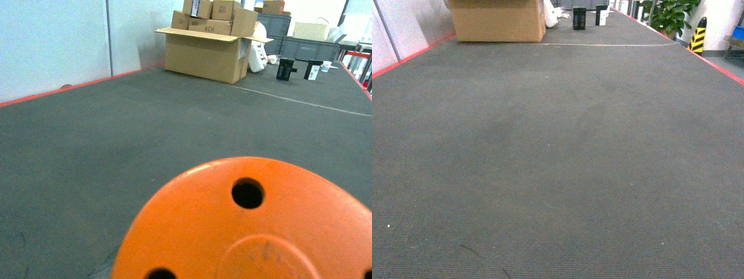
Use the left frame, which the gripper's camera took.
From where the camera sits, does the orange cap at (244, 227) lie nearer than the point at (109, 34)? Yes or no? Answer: Yes
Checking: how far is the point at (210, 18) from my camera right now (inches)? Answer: About 52.9 in.
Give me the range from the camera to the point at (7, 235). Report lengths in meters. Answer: The camera is 0.368 m from the point at (7, 235).
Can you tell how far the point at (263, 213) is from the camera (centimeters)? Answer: Roughly 6.9 cm from the viewpoint.
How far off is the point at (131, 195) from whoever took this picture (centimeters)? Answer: Looks like 47.3 cm.
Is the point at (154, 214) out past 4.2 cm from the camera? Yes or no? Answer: Yes
